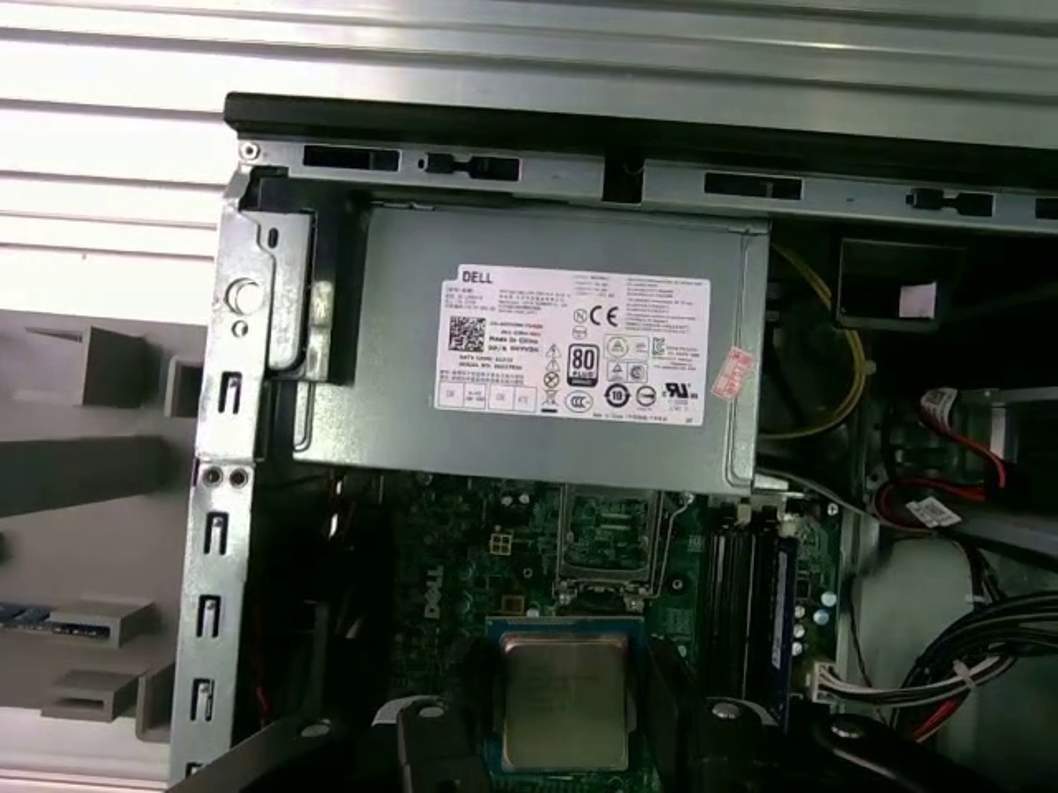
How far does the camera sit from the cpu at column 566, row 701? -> I'd estimate 15.0 cm.
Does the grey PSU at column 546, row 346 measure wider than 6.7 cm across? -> yes
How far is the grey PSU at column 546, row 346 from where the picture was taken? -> Close to 18.9 cm.
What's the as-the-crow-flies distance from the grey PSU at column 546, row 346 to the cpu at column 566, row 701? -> Around 9.4 cm.
